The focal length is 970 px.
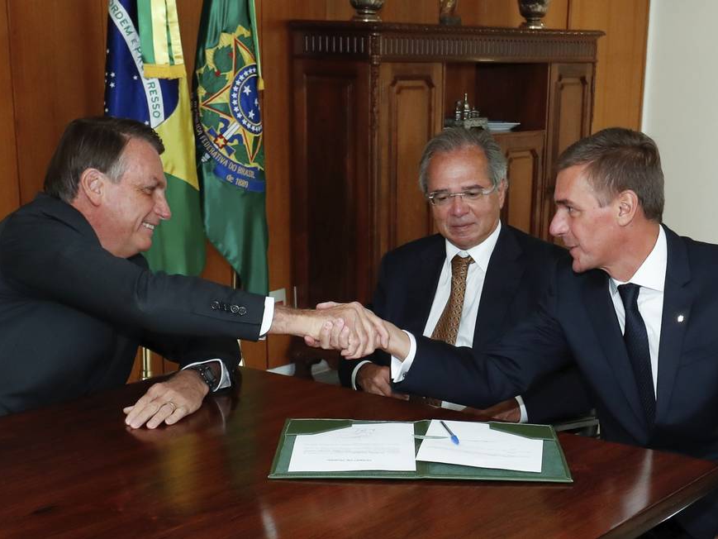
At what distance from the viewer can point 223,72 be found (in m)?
4.22

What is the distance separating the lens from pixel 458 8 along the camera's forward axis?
19.2ft

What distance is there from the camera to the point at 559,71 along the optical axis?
567 cm

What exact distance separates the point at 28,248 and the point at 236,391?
0.61 meters

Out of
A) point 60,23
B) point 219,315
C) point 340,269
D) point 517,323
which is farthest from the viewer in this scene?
point 340,269

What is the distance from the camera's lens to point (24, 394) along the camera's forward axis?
2351 mm

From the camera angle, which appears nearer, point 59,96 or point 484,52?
point 59,96

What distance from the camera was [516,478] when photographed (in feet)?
5.95

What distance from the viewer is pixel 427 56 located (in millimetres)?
4864

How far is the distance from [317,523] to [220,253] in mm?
3043

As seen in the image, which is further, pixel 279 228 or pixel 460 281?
pixel 279 228

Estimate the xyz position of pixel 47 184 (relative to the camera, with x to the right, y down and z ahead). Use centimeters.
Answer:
(-83, -23, 257)

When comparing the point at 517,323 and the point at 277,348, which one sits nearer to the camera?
the point at 517,323

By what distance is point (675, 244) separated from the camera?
7.53ft

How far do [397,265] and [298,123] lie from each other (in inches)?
77.9

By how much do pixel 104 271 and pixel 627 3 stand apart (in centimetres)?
576

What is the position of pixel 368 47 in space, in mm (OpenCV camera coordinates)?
(47, -1055, 4594)

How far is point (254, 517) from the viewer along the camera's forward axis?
1656 millimetres

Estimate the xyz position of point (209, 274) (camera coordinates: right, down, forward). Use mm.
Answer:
(-748, 23, 4839)

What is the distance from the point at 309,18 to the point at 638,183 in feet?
10.6

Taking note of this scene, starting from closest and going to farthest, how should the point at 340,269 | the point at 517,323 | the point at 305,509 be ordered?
the point at 305,509 < the point at 517,323 < the point at 340,269

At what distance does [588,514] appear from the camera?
166 cm

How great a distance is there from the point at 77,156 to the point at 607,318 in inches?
55.2
